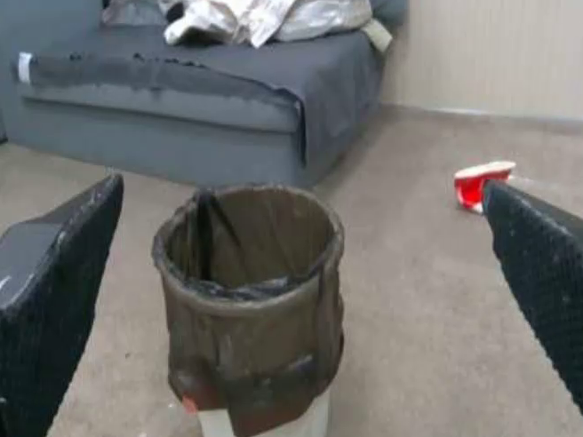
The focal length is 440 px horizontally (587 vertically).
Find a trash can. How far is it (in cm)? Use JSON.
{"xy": [245, 256], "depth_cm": 72.0}
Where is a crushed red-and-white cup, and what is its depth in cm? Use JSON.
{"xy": [471, 180], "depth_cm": 107.3}
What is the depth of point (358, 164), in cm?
137.5
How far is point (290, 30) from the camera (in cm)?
134.2
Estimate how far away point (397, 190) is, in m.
1.227
